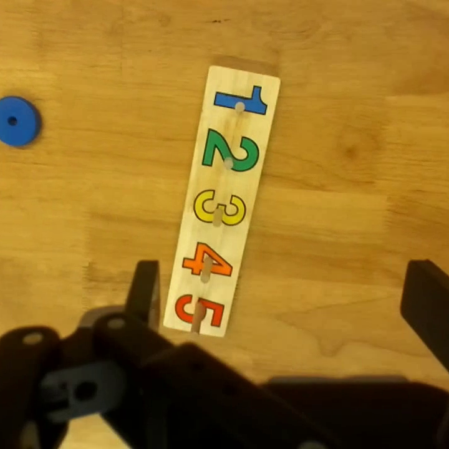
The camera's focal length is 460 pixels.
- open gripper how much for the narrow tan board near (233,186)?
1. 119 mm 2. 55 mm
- 2.
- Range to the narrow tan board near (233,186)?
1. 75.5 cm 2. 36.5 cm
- 2.
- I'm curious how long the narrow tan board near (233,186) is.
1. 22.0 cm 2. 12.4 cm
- 1.
